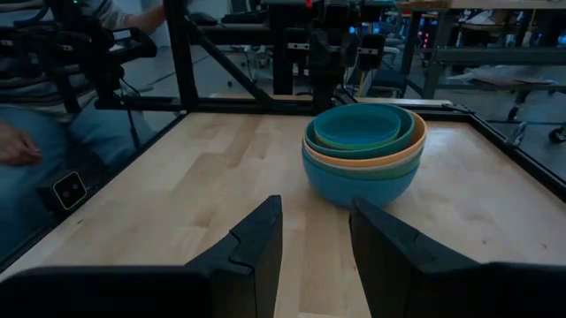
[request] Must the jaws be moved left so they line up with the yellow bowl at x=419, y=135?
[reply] Nope
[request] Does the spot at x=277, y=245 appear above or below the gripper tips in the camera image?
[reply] Below
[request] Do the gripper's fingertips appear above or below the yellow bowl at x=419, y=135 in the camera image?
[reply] Below
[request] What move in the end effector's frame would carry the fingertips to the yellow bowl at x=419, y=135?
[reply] 16.3cm right, 4.4cm down, 26.1cm forward
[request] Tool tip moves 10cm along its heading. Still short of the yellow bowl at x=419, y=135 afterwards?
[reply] Yep
